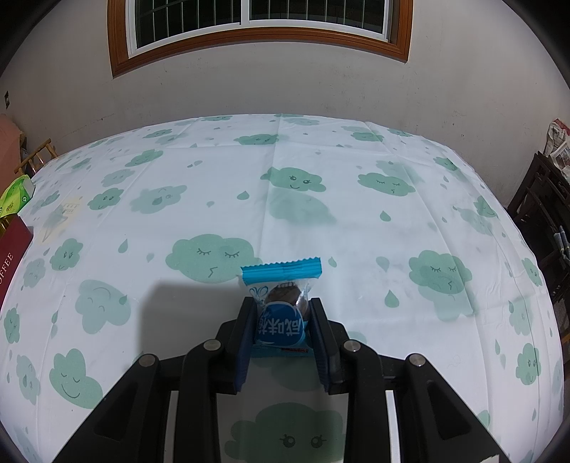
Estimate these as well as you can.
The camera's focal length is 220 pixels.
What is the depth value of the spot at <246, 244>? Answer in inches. 6.3 in from the camera.
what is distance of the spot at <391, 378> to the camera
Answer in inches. It's about 2.4 in away.
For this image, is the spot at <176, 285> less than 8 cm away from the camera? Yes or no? No
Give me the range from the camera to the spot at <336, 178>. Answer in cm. Maybe 22.1 cm.
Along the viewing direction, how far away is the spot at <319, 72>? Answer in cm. It's roughly 75.0 cm from the lens.
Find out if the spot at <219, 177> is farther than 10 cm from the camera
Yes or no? Yes
